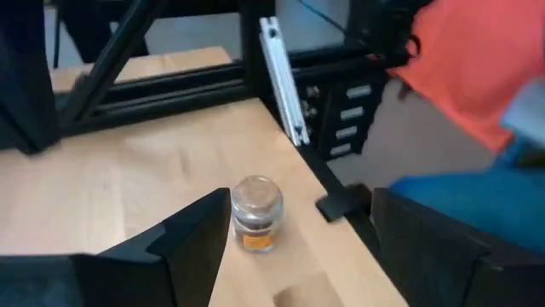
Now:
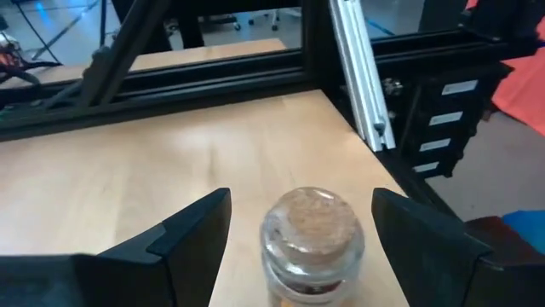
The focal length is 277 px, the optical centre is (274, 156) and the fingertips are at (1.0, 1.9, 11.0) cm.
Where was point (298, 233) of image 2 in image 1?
[249, 199]
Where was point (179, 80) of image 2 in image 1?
[145, 92]
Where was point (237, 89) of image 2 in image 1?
[195, 101]
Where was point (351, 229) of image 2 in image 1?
[275, 194]
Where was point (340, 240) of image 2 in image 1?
[270, 200]
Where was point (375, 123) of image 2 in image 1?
[295, 125]
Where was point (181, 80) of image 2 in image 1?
[147, 92]
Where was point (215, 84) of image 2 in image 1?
[177, 97]
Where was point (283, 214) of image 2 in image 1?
[242, 191]
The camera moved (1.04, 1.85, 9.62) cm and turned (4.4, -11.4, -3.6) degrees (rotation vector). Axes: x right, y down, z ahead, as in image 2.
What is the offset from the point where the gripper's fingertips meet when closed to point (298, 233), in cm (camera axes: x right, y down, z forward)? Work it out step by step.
In image 1: (249, 199)
Lens distortion: small
Corrected for the turn = (249, 199) rotated by (-4.4, 11.4, 3.6) degrees = (301, 221)
Disparity in y = 221 - 233 = -12 px
Pixels from centre = 221 - 156 = 65 px
Depth = (focal length · move down - pixels from centre · move ahead) / disparity = (277 · 1.85 - 65 · 9.62) / (-12) = (512.45 - 625.3) / (-12) = -112.85 / (-12) = 9.4 cm
Right of the camera = (x - centre x) · depth / focal length = (298 - 274) · 9.4 / 277 = 0.8 cm
Down from the camera = (y - centre y) · depth / focal length = (233 - 156) · 9.4 / 277 = 2.6 cm
Offset = (right, down, depth) - fingertips = (0.8, 2.6, 9.4) - (1.0, 1.9, 11.0) = (-0.2, 0.7, -1.6) cm
Between the fingers? yes
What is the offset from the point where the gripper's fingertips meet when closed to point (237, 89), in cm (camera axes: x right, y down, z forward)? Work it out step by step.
In image 1: (195, 101)
Lens distortion: small
Corrected for the turn = (195, 101) rotated by (-4.4, 11.4, 3.6) degrees = (255, 121)
Disparity in y = 121 - 89 = 32 px
Pixels from centre = 121 - 156 = -35 px
Depth = (focal length · move down - pixels from centre · move ahead) / disparity = (277 · 1.85 - (-35) · 9.62) / 32 = (512.45 - (-336.7)) / 32 = 849.15 / 32 = 26.5 cm
Right of the camera = (x - centre x) · depth / focal length = (237 - 274) · 26.5 / 277 = -3.5 cm
Down from the camera = (y - centre y) · depth / focal length = (89 - 156) · 26.5 / 277 = -6.4 cm
Offset = (right, down, depth) - fingertips = (-3.5, -6.4, 26.5) - (1.0, 1.9, 11.0) = (-4.5, -8.3, 15.5) cm
Between the fingers? no
